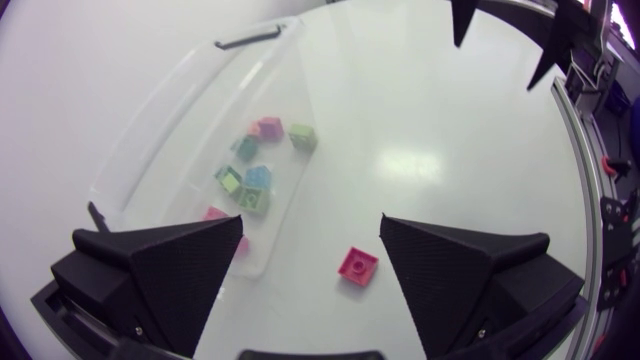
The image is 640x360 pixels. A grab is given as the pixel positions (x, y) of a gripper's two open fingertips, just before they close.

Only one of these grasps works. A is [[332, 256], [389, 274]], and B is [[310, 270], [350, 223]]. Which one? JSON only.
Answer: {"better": "A", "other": "misses"}

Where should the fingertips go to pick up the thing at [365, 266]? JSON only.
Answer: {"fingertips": [[337, 257], [381, 279]]}

